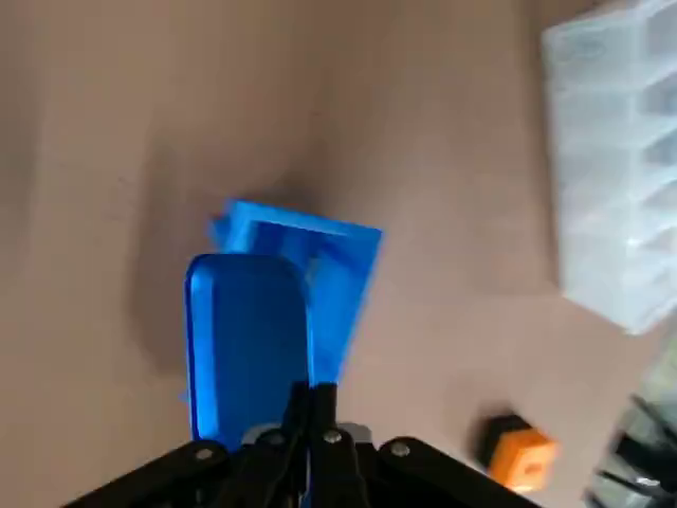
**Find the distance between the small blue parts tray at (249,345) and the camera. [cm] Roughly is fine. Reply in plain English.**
The estimated depth of the small blue parts tray at (249,345) from the camera is 16 centimeters.

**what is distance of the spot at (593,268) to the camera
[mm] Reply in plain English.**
The estimated depth of the spot at (593,268) from the camera is 500 millimeters.

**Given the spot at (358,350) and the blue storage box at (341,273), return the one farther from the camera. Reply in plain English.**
In this photo, of the spot at (358,350) and the blue storage box at (341,273), the more distant one is the spot at (358,350).

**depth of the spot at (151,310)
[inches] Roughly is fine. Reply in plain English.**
Looking through the camera, the spot at (151,310) is about 13 inches away.

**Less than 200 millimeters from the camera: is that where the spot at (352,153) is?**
no

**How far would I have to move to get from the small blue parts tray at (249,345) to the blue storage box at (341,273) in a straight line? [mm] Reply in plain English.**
The blue storage box at (341,273) lies at a distance from the small blue parts tray at (249,345) of about 191 millimeters.

